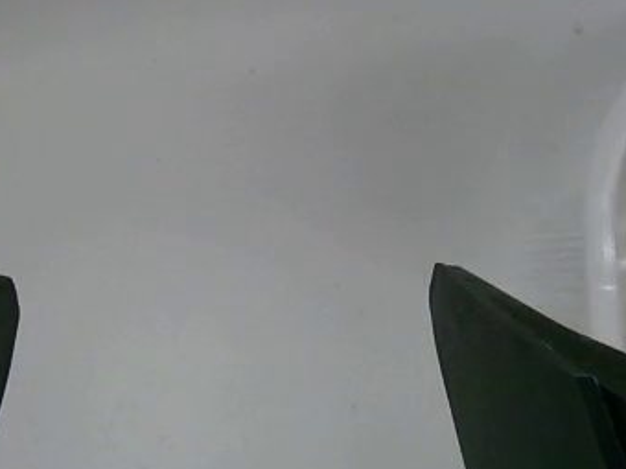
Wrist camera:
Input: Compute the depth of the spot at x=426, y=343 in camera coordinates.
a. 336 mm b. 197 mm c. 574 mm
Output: a
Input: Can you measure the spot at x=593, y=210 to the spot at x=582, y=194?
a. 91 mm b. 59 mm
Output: a
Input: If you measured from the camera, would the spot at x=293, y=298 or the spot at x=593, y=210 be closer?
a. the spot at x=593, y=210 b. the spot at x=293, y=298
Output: a
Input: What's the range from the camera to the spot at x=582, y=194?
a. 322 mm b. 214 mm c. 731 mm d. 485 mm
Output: a
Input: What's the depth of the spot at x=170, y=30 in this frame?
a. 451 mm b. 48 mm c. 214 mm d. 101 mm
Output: a
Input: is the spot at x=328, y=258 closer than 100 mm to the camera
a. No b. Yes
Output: a
